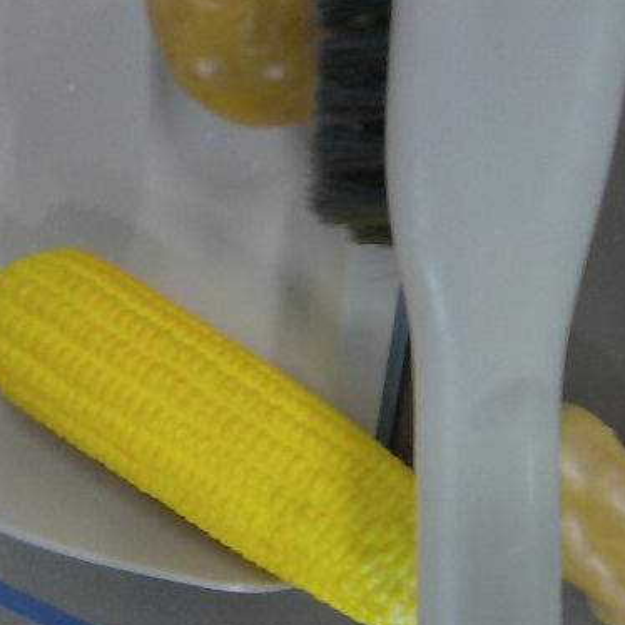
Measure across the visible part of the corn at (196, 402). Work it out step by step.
True size ≈ 4.8 cm
Endpoints: (141, 488), (236, 342)
Size in pixels = √((236 − 141)² + (488 − 342)²) = 174 px
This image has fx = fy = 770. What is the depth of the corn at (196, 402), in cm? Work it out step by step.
Distance = focal length × true size / size in pixels = 770 × 4.8 / 174 = 21.2 cm
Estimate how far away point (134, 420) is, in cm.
21.1
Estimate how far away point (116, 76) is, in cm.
24.0
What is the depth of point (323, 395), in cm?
23.7
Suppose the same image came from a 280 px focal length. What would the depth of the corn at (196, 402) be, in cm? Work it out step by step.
Distance = focal length × true size / size in pixels = 280 × 4.8 / 174 = 7.7 cm
